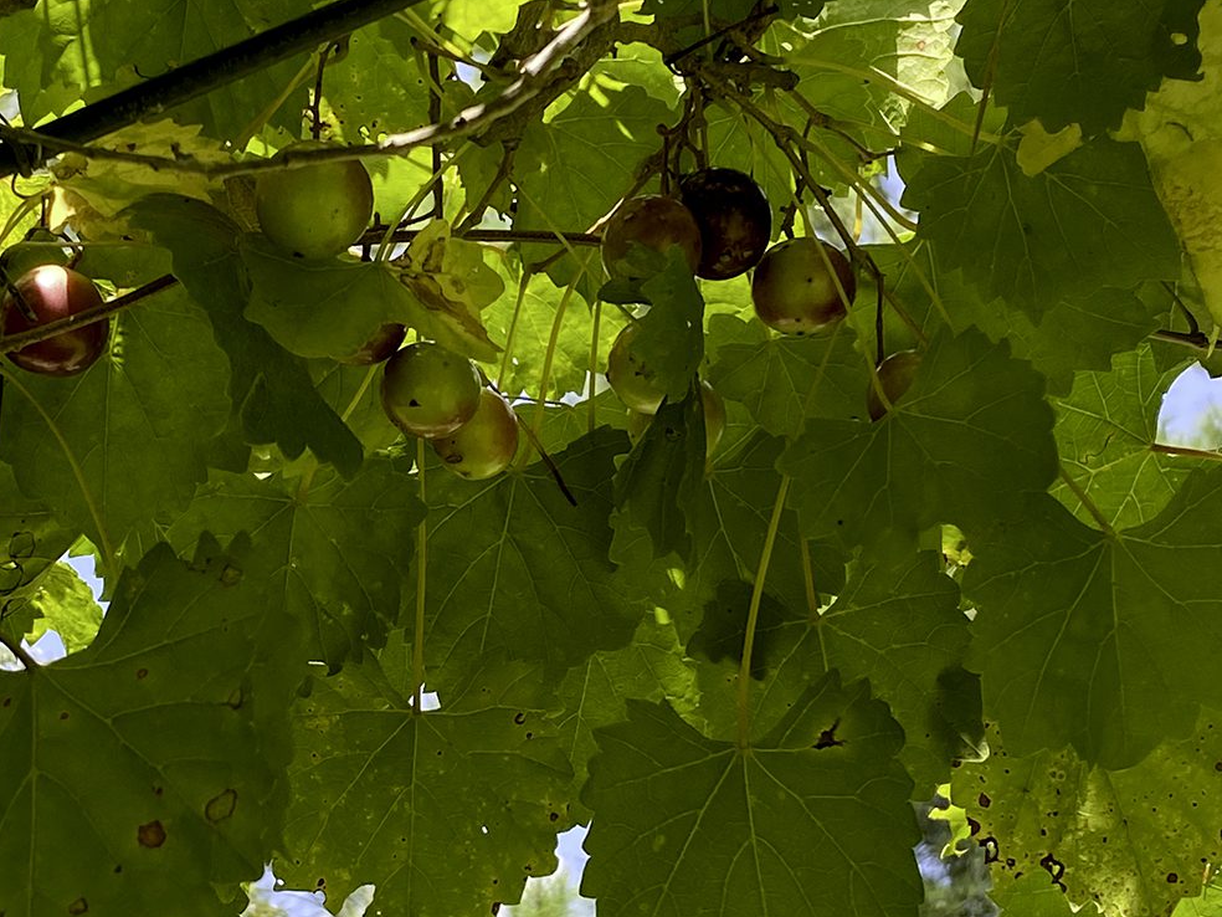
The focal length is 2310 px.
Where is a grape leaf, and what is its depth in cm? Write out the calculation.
Location: (425, 799)
Edges: (276, 865), (559, 739)
Size in pixels = √((559 − 276)² + (865 − 739)²) = 310 px
True size ≈ 7.5 cm
Depth = focal length × true size / size in pixels = 2310 × 7.5 / 310 = 55.9 cm
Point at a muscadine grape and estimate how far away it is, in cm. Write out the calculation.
Location: (314, 208)
Edges: (255, 214), (373, 199)
Size in pixels = √((373 − 255)² + (214 − 199)²) = 119 px
True size ≈ 2.4 cm
Depth = focal length × true size / size in pixels = 2310 × 2.4 / 119 = 46.6 cm
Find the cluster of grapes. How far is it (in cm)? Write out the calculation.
Location: (732, 251)
Edges: (606, 226), (919, 358)
Size in pixels = √((919 − 606)² + (358 − 226)²) = 340 px
True size ≈ 7.4 cm
Depth = focal length × true size / size in pixels = 2310 × 7.4 / 340 = 50.3 cm
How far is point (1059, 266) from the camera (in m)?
0.51
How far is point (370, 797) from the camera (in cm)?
55.8
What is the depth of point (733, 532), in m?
0.54
